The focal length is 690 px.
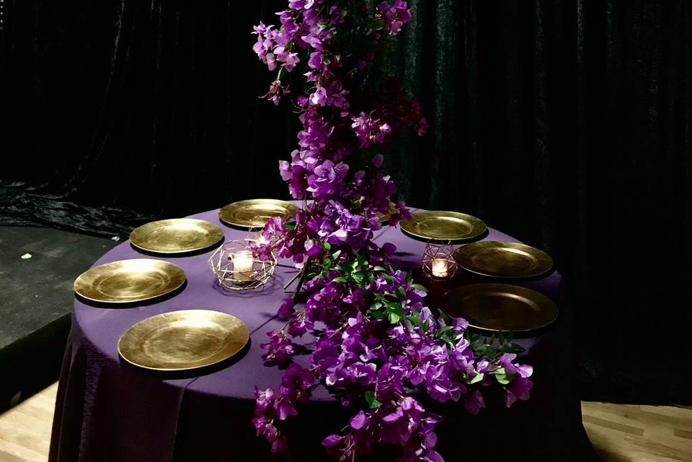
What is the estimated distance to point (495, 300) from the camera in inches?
62.2

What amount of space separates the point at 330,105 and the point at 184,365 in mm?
557

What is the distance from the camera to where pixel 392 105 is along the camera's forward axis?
1257 millimetres

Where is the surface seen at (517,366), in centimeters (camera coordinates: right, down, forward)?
(30, 24, 121)

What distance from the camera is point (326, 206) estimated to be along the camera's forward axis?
1.23 metres

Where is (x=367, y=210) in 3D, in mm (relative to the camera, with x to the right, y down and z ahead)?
(41, -38, 1274)

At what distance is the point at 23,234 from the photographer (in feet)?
11.8

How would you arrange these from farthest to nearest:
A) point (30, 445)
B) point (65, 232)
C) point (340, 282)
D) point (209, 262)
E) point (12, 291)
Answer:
point (65, 232) → point (12, 291) → point (30, 445) → point (209, 262) → point (340, 282)

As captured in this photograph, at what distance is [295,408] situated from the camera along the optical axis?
3.83 ft

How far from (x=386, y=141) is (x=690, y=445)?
5.93 feet

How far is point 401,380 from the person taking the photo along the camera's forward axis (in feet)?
3.67

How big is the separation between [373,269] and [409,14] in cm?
47

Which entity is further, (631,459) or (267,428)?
(631,459)

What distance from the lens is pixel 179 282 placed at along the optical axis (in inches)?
64.3

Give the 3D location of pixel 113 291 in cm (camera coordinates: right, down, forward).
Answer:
(-54, 14, 159)

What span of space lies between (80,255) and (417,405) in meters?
2.64

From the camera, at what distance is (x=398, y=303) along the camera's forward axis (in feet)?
4.13

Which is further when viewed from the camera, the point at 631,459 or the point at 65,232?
the point at 65,232

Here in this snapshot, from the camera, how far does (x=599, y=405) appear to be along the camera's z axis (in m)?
2.62

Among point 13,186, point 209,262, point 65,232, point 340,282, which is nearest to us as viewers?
point 340,282

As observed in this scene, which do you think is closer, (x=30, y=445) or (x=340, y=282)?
(x=340, y=282)

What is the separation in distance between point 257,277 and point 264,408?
0.57m

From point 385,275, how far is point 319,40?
0.44 m
